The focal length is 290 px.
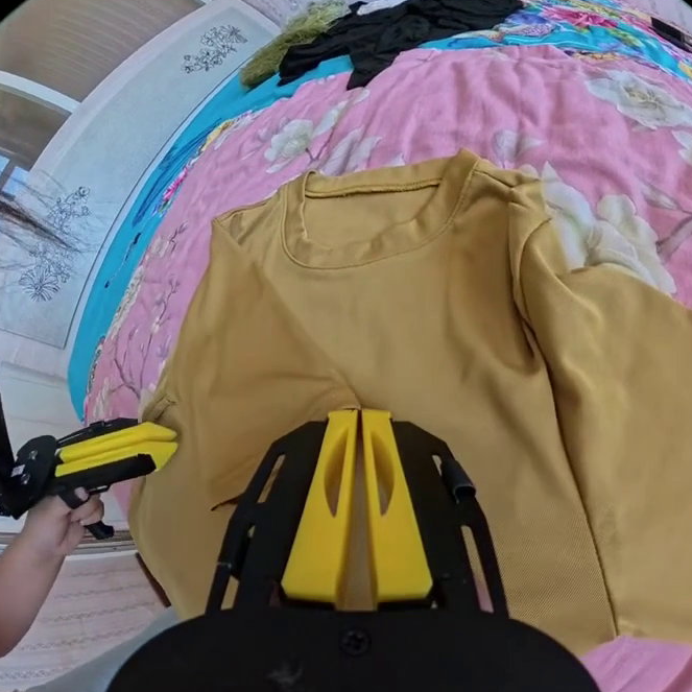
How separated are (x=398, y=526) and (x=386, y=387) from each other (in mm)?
100

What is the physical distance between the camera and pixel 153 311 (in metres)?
0.37

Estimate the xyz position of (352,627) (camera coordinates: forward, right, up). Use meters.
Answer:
(0.036, 0.001, -0.049)

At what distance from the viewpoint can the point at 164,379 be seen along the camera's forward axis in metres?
0.28

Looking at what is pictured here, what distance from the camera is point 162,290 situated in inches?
14.88

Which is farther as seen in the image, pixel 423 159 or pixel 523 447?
pixel 423 159

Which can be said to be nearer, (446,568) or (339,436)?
(446,568)

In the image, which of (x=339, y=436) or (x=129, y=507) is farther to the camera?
(x=129, y=507)

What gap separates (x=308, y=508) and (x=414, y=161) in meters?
0.25

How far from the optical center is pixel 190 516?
0.21 meters

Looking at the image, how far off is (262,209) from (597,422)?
1.064 ft

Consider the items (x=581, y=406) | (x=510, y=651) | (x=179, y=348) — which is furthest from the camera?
(x=179, y=348)

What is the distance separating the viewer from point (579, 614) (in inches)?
2.50

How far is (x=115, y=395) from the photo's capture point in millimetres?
380

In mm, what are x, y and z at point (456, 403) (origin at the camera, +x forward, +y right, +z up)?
(137, 55, -27)

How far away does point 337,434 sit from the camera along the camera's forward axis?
100 millimetres

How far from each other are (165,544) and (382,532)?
0.29 meters

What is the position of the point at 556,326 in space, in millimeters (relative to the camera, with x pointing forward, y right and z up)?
(109, 91, 13)

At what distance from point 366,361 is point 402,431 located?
7.7 cm

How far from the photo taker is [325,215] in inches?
9.70

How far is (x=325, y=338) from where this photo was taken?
0.647 ft

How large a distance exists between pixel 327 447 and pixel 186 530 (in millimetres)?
219

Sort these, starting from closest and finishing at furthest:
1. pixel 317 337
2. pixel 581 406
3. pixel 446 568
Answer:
pixel 446 568 < pixel 581 406 < pixel 317 337
